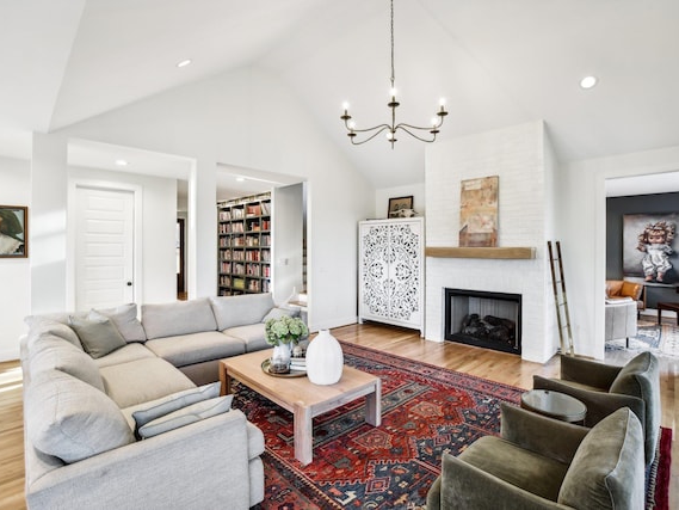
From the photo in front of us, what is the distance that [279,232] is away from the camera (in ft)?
21.0

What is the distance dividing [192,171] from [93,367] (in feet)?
9.30

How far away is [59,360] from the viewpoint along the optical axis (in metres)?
1.93

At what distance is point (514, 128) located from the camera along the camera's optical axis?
4448 mm

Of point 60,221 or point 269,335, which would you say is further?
point 60,221

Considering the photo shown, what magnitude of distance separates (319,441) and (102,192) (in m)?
4.64

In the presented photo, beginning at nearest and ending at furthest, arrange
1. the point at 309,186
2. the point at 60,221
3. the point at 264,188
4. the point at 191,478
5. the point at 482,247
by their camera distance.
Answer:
1. the point at 191,478
2. the point at 60,221
3. the point at 482,247
4. the point at 309,186
5. the point at 264,188

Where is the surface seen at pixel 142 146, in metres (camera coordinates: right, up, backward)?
(-2.21, 1.22, -4.01)

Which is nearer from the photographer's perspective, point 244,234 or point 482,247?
point 482,247

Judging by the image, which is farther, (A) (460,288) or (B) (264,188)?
(B) (264,188)

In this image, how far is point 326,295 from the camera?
5937 mm

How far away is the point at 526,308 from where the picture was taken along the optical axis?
4.45 metres

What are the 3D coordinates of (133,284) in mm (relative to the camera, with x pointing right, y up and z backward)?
(-3040, -439, -5274)

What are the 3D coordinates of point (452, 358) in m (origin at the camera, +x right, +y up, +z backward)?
(1.40, -1.28, -4.44)

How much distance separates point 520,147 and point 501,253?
4.32 feet

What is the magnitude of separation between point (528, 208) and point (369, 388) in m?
3.10

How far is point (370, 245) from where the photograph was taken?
626 cm

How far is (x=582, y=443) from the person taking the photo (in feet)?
4.56

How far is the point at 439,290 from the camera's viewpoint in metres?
5.26

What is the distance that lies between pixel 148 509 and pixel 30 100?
2.76 meters

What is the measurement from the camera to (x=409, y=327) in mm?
5807

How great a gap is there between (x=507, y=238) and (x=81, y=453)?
4.55 metres

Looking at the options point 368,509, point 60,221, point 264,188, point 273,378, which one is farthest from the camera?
point 264,188
